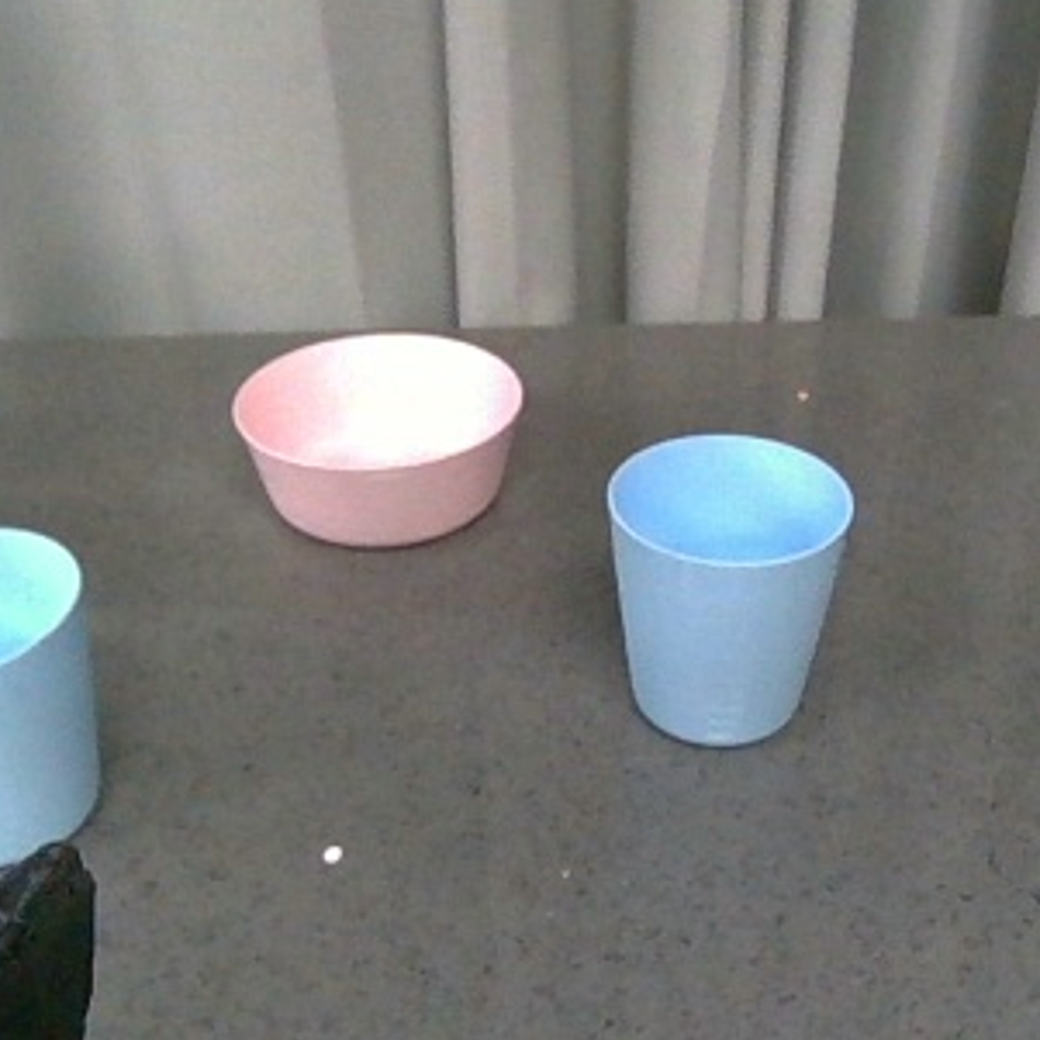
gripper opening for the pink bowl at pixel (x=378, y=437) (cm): 11
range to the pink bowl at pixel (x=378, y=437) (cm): 63
